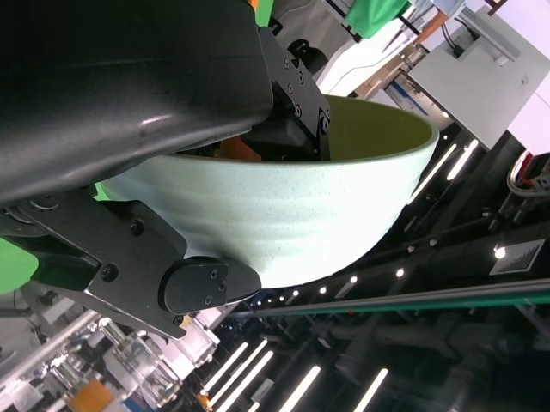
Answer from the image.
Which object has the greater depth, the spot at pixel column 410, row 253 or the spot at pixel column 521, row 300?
spot at pixel column 410, row 253
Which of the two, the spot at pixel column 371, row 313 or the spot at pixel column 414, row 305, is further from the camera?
spot at pixel column 371, row 313
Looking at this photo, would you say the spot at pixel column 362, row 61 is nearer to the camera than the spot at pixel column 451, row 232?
yes
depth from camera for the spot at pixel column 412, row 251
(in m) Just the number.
4.88
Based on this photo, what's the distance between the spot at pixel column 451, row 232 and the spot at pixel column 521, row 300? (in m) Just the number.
1.56
